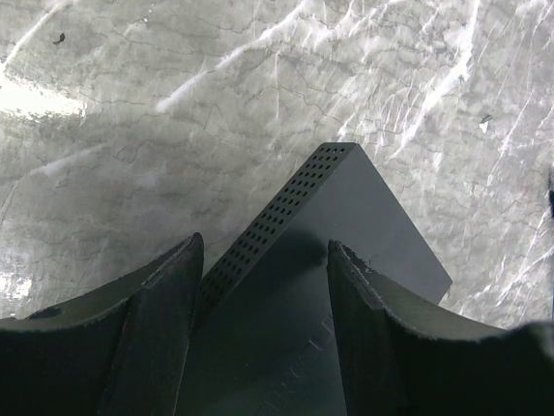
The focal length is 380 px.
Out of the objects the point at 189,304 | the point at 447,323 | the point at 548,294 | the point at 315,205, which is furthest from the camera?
the point at 548,294

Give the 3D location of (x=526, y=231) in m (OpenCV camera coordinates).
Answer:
(0.182, 0.017, 0.272)

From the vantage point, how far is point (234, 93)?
153 mm

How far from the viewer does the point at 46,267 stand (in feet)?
0.42

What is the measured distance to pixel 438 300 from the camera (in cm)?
19.2

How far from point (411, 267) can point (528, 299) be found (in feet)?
0.57

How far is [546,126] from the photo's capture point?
26.7 cm

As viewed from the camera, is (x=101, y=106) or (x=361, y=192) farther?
(x=361, y=192)

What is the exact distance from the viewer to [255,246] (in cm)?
14.9

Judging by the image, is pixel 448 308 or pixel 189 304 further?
pixel 448 308

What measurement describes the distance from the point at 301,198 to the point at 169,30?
3.18 inches

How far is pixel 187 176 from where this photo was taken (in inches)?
5.84

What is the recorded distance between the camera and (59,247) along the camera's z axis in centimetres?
13.0

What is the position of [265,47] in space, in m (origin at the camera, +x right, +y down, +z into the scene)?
(-0.005, -0.067, 0.156)

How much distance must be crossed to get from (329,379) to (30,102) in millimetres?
155

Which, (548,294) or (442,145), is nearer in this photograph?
(442,145)

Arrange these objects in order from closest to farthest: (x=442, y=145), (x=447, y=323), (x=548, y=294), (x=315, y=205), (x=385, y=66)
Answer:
(x=447, y=323) → (x=315, y=205) → (x=385, y=66) → (x=442, y=145) → (x=548, y=294)

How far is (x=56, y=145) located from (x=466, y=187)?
0.22m

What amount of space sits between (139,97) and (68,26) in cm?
3.0

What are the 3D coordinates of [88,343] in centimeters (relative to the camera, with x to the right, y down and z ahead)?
(-3.1, 2.3, 6.3)

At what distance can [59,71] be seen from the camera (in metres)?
0.12

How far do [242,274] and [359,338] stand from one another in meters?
0.06

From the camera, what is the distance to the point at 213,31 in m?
0.14
